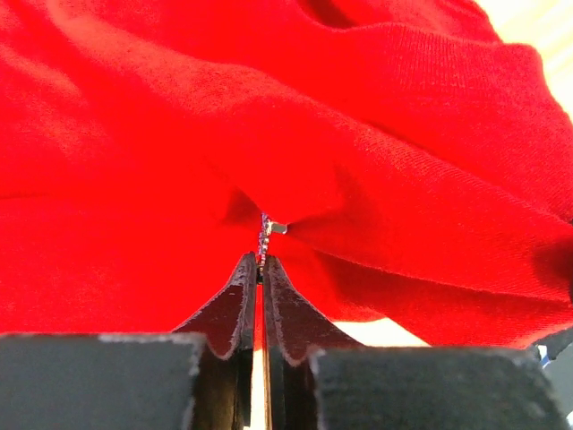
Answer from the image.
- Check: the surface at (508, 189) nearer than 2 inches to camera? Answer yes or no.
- no
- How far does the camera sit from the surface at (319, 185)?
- 4.2 inches
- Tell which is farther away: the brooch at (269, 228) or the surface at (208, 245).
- the surface at (208, 245)
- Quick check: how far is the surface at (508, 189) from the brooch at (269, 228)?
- 3.0 inches
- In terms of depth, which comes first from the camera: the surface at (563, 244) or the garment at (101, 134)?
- the surface at (563, 244)
